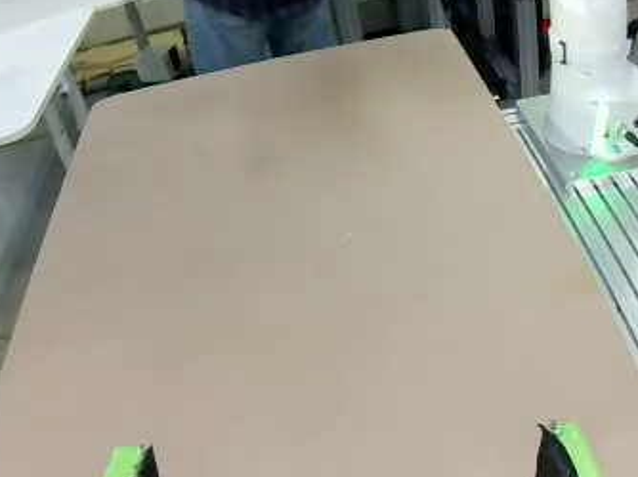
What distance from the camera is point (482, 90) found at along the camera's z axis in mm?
917

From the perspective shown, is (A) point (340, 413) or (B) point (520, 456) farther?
(A) point (340, 413)

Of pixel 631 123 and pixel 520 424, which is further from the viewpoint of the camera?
pixel 631 123

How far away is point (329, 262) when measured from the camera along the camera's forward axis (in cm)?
71.0

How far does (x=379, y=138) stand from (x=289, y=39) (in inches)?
29.28

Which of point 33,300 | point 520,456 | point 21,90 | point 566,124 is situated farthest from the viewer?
point 21,90

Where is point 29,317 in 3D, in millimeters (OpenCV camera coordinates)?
(-325, 89, 730)

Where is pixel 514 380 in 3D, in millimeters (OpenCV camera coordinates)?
(164, 118, 556)

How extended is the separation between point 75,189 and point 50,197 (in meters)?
1.900

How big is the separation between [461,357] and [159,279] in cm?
34.0

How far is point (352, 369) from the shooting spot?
59.8cm

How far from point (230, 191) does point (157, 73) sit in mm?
2333

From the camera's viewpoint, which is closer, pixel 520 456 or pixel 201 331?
pixel 520 456

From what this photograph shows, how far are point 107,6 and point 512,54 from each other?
1481 mm

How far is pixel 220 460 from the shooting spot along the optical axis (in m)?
0.548

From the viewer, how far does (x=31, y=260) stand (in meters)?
2.417

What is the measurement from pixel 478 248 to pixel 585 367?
0.177 meters

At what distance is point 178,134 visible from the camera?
3.216 feet

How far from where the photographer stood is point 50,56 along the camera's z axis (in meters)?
1.394

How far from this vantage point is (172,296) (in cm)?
71.4

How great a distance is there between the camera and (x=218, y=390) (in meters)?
0.605

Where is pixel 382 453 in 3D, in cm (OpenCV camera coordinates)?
(5.2, 16.9, 52.7)

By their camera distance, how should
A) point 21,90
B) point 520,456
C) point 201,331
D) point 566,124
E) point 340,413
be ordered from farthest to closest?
point 21,90 > point 566,124 > point 201,331 > point 340,413 > point 520,456
